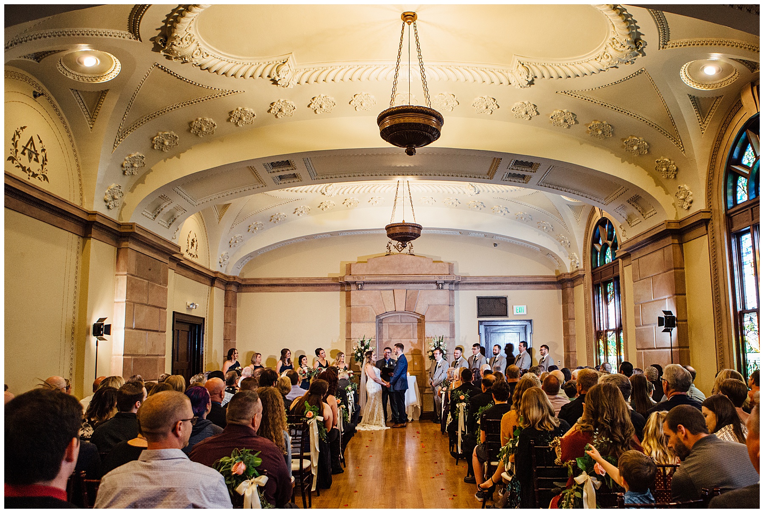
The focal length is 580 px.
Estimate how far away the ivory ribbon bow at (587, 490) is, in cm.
284.6
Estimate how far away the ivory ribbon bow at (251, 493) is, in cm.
279.7
